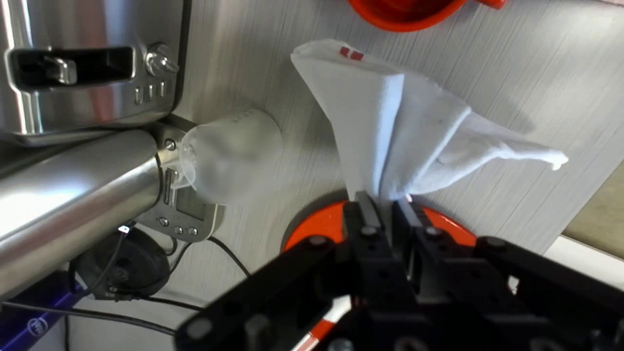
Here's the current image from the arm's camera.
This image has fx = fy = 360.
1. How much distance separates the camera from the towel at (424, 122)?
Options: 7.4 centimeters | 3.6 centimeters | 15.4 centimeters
15.4 centimeters
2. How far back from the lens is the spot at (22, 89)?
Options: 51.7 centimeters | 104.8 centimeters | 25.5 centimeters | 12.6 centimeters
25.5 centimeters
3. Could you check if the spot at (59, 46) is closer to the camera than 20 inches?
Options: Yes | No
Yes
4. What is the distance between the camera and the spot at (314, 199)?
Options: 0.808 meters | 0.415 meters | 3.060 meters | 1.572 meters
0.415 meters
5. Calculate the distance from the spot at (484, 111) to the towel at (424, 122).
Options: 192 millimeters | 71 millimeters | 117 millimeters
192 millimeters
